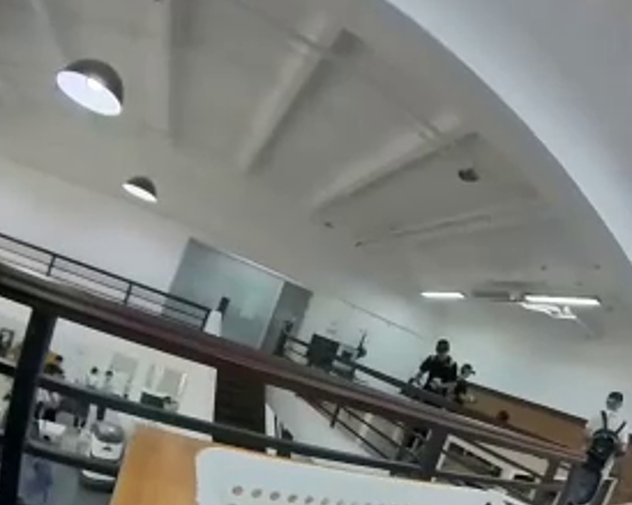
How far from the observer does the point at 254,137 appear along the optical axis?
217.77 inches

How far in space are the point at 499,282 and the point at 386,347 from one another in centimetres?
262.2

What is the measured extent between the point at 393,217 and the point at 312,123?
213.7 centimetres

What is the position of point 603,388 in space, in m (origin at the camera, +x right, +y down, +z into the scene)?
(4.479, 1.853, 4.123)

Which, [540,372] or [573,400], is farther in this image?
[540,372]

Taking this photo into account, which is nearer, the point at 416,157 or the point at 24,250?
the point at 416,157

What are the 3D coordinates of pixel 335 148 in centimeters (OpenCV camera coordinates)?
(26.9, -149.8, 514.5)

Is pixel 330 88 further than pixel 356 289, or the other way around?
pixel 356 289

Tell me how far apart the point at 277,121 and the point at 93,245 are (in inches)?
160.83

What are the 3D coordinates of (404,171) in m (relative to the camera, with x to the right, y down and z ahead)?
(1.162, -1.105, 4.702)

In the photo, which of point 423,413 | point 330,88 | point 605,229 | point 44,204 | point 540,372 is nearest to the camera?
point 423,413

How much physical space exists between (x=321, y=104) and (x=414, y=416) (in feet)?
13.550

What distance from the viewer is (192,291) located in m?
6.699

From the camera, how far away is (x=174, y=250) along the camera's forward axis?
21.760 ft

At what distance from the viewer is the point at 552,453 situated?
1.421 metres

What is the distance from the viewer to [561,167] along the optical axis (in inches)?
54.22

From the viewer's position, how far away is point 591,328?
458.4 cm

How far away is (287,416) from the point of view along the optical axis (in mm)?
5277

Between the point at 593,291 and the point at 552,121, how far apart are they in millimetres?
4894

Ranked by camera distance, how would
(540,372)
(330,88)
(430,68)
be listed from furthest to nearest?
(540,372) → (330,88) → (430,68)

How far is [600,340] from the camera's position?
453.4cm

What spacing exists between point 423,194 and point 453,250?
4.679ft

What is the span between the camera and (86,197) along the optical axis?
243.14 inches
